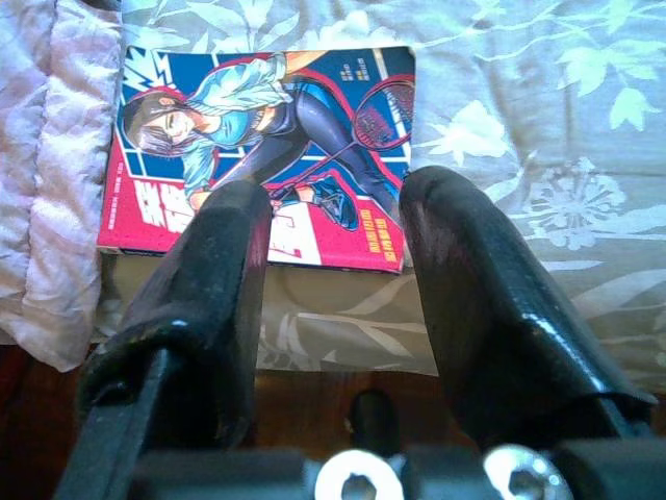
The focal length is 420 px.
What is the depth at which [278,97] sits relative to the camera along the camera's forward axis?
281 millimetres

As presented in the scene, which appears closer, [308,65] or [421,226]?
[421,226]

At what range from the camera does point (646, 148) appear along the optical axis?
0.262 m

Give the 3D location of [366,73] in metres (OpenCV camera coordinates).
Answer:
(0.025, -0.113, 0.271)

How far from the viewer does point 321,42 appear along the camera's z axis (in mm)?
295

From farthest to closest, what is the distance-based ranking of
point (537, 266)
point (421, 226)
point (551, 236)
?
point (551, 236) > point (421, 226) > point (537, 266)

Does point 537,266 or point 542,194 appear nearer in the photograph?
point 537,266

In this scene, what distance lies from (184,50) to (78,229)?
14.7cm

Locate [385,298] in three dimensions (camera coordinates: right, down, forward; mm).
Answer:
(37, 32, 272)

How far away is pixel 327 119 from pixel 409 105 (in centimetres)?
5.3

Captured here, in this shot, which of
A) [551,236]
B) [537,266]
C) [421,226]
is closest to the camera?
[537,266]

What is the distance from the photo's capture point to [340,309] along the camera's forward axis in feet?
0.917

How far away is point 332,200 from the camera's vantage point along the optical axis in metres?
0.266

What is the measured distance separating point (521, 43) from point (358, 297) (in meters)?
0.206

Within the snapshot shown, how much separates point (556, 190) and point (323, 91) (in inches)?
6.42

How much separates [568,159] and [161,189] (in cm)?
26.6

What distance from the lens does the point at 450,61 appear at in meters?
0.285

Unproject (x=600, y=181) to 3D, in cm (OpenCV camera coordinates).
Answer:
(17.2, -4.2, 26.2)

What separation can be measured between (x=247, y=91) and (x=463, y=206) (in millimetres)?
247

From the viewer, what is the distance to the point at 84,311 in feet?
0.947

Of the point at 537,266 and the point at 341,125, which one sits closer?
the point at 537,266

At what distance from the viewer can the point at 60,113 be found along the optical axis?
0.934ft

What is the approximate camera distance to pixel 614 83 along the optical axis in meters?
0.272
